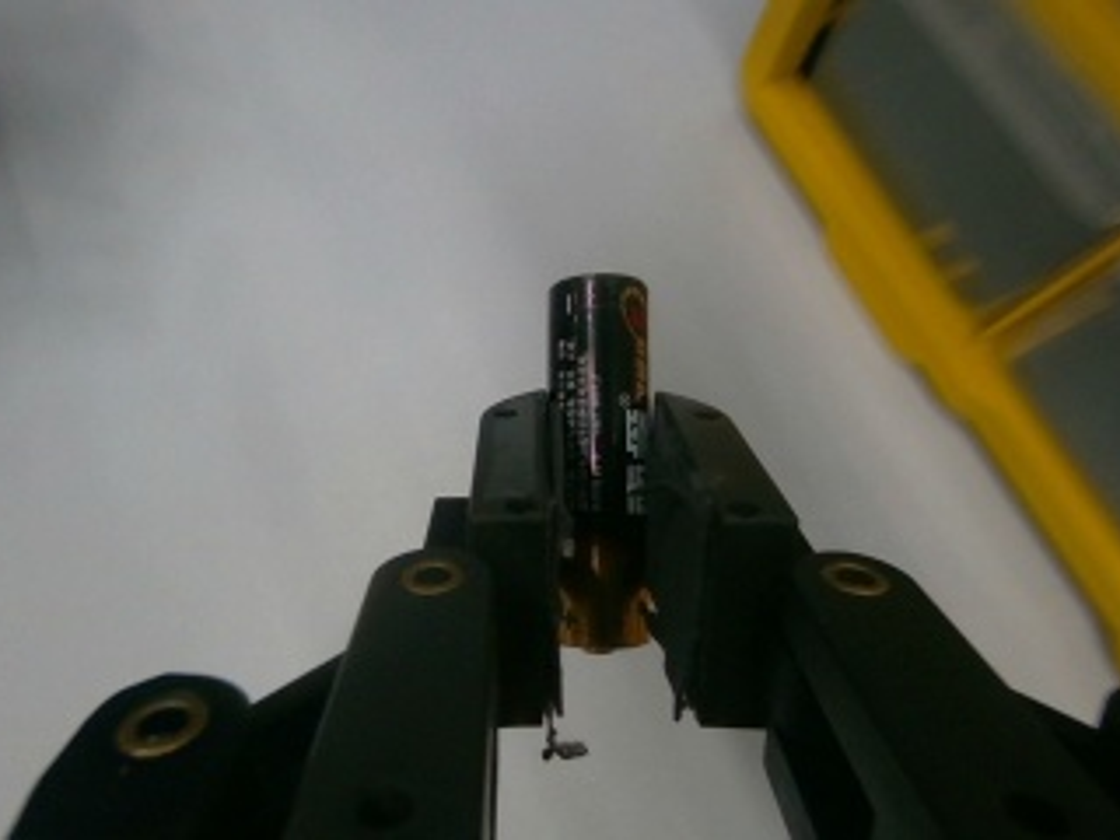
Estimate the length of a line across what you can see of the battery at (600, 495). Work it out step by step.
Real size ≈ 4.7 cm
Edge pixels: (600, 274), (600, 649)
Apparent size = 649 - 274 = 375 px
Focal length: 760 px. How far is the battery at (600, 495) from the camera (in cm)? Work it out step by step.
Distance from the camera = focal length × real size / apparent size = 760 × 4.7 / 375 = 9.5 cm
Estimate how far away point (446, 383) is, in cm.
26.8
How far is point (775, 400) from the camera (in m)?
0.272
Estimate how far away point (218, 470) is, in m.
0.253
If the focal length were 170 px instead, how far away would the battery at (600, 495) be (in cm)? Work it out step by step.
Distance from the camera = focal length × real size / apparent size = 170 × 4.7 / 375 = 2.1 cm
